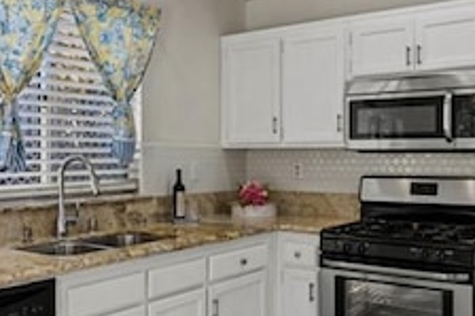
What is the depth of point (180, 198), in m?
3.729
